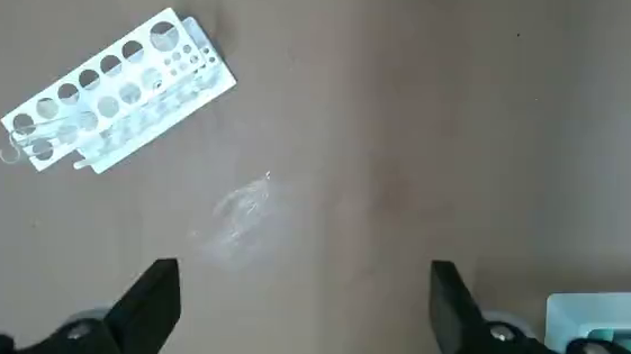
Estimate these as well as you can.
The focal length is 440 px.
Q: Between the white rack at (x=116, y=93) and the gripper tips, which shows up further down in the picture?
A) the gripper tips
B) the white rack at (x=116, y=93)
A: A
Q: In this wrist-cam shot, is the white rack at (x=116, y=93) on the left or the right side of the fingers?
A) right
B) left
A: B
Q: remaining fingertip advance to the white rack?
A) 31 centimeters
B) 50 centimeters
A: A
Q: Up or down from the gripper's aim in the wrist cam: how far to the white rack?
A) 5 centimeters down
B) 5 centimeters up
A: B
